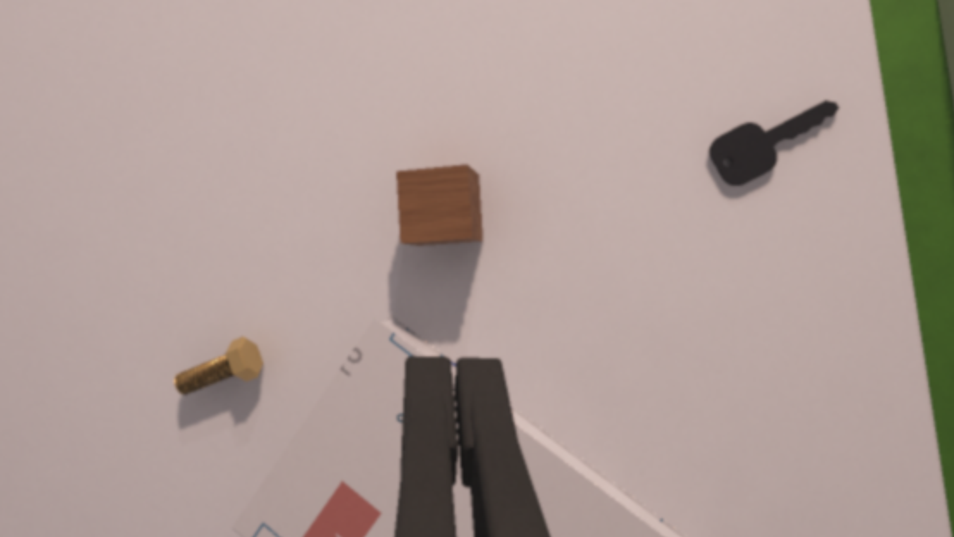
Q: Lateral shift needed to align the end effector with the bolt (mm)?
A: Left: 105 mm.
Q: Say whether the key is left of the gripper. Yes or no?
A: No.
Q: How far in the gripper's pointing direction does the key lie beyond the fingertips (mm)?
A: 151 mm.
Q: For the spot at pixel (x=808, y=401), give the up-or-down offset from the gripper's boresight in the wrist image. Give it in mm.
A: Down: 81 mm.
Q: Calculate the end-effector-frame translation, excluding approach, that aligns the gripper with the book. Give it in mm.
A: Left: 39 mm / down: 136 mm.
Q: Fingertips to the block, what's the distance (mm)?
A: 146 mm.
